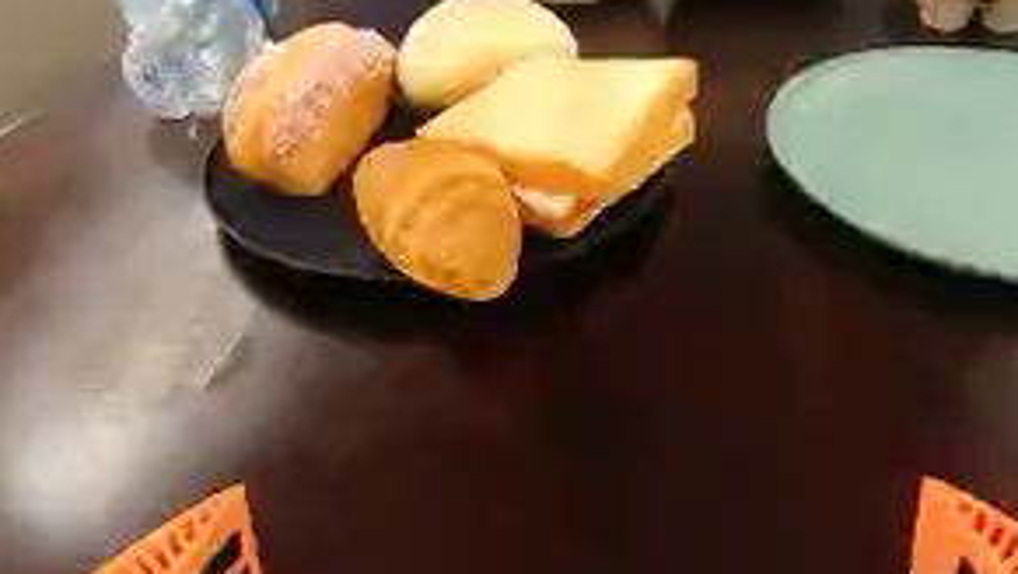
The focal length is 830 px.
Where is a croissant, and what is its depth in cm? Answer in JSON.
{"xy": [439, 225], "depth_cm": 34.3}
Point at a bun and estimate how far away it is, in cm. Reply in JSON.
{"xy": [477, 43], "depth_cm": 49.1}
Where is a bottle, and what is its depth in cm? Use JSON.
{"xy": [201, 36], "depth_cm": 49.3}
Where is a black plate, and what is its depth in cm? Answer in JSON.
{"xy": [295, 232], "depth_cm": 40.9}
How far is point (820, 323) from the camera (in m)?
0.365
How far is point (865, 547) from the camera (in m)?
0.277
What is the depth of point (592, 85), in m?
0.444
